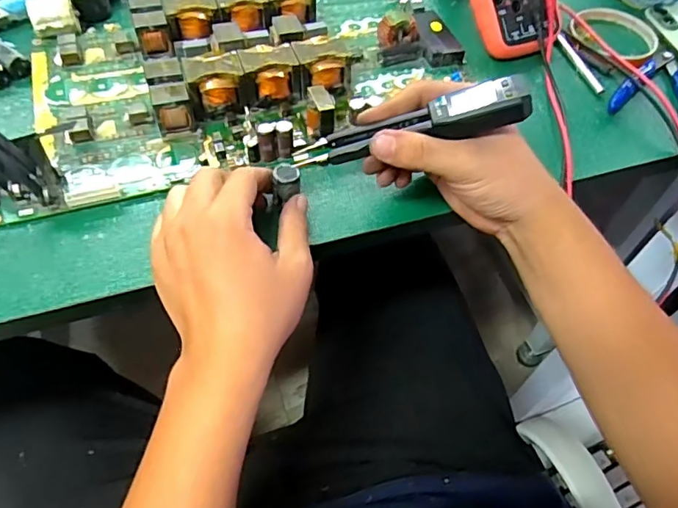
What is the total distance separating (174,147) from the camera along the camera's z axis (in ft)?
1.30

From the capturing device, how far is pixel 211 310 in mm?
296

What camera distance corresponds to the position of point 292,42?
1.375 ft

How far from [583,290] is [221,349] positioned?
218 mm

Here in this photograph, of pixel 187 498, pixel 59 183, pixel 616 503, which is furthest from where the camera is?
pixel 616 503

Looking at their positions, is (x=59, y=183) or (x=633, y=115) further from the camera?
(x=633, y=115)

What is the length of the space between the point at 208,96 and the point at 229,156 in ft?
0.17

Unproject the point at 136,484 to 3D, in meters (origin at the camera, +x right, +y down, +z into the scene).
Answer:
(-0.106, 0.122, 0.288)

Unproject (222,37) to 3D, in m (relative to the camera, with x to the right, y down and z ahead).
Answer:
(-0.092, -0.172, 0.428)

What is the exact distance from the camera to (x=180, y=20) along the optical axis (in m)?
0.45

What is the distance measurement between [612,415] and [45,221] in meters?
0.38

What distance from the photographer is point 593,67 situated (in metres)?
0.48

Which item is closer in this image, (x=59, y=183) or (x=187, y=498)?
(x=187, y=498)

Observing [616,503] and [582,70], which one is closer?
[616,503]

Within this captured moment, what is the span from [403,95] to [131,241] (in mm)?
198

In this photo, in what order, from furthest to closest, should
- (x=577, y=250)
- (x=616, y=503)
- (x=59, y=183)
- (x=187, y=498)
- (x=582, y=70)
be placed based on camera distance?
(x=582, y=70) → (x=616, y=503) → (x=59, y=183) → (x=577, y=250) → (x=187, y=498)

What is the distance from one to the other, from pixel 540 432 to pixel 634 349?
199 millimetres

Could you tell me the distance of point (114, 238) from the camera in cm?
35.4

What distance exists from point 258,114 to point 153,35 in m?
0.11

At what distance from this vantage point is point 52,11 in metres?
0.45

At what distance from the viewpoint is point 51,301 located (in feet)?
1.07

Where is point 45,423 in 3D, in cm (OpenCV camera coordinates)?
(-25.8, 14.9, 48.5)

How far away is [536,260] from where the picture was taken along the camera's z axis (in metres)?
0.34
